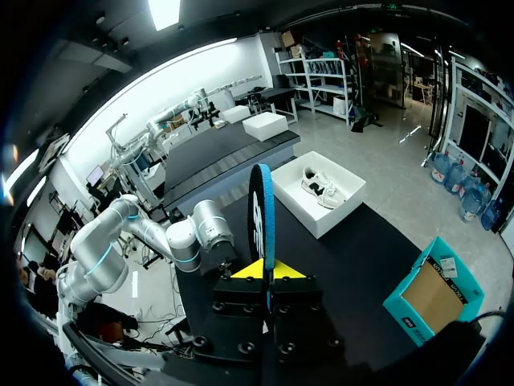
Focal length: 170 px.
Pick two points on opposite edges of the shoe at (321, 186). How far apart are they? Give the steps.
Real size ≈ 10.8 cm
Edges: (314, 194), (330, 179)
Size in pixels = √((330 − 314)² + (194 − 179)²) = 22 px
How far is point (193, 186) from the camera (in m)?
1.230
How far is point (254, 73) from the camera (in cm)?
379.1
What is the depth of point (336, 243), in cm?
64.7
